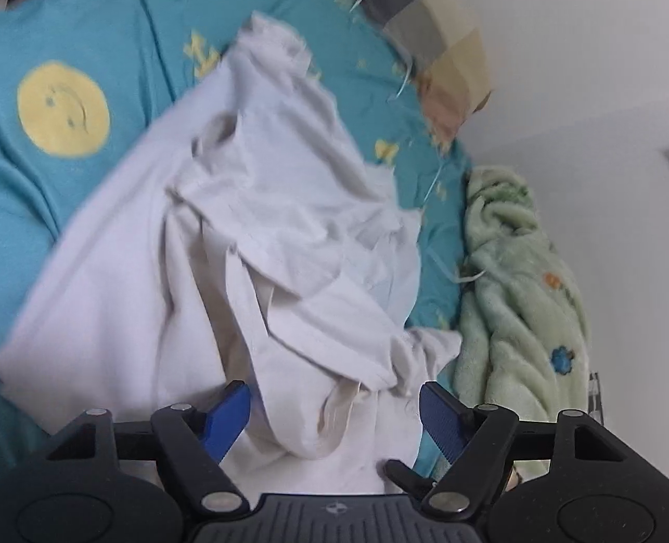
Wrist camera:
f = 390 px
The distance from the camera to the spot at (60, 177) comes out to sixteen centimetres.
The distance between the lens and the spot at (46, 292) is thirteen centimetres.
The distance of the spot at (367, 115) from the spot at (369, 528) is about fifty-eight centimetres.
